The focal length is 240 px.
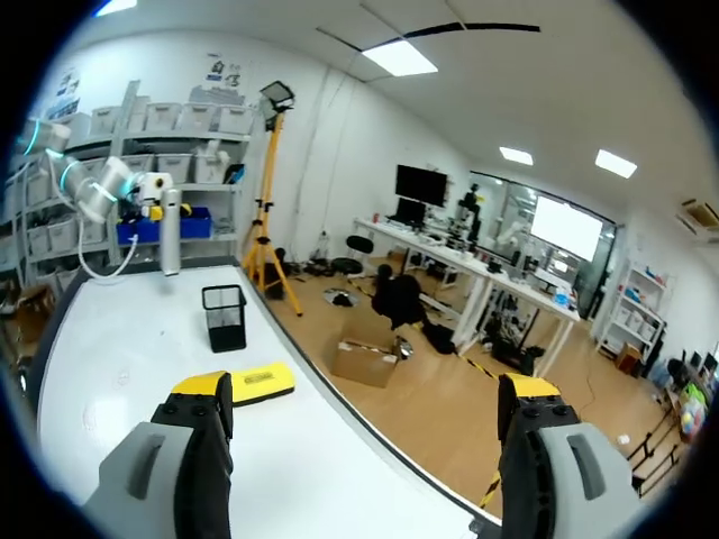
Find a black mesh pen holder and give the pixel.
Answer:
(226, 318)

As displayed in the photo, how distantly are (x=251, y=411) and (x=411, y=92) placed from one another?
372.6cm

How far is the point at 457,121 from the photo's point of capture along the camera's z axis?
3.127m

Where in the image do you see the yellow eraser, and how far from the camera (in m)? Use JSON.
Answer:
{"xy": [260, 385], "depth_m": 0.293}

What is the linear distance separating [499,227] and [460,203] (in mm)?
2549

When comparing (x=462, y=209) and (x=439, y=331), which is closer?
(x=439, y=331)

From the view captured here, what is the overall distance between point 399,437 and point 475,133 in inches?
174.78

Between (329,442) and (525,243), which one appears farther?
(525,243)

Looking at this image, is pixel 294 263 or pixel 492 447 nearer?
pixel 492 447

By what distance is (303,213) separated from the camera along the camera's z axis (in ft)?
9.132

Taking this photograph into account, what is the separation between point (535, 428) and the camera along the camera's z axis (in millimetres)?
46

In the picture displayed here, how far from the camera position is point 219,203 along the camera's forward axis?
76.86 inches

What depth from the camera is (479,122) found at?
2.879 metres

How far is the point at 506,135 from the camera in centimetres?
288.1

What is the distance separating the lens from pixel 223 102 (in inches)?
51.68

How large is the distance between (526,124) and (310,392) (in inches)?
148.04

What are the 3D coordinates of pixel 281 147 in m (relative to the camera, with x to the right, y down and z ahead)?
(-0.939, -1.419, 2.254)

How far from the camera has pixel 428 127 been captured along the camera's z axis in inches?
143.88

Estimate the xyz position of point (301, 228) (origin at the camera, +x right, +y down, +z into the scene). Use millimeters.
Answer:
(-797, -578, 2847)
